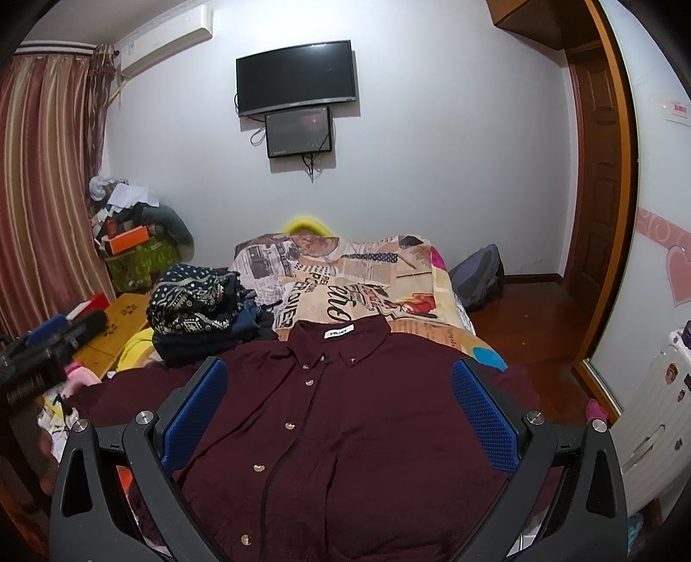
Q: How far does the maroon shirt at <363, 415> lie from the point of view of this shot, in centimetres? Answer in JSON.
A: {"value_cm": 29.7}
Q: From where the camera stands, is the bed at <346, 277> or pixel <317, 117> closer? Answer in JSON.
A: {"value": "bed at <346, 277>"}
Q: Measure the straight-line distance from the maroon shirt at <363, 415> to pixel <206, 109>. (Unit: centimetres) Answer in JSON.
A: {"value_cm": 187.8}
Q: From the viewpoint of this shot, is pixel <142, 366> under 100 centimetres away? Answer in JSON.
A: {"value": true}
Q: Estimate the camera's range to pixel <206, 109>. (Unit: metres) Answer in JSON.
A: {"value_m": 1.304}
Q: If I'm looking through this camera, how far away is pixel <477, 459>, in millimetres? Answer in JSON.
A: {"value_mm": 215}
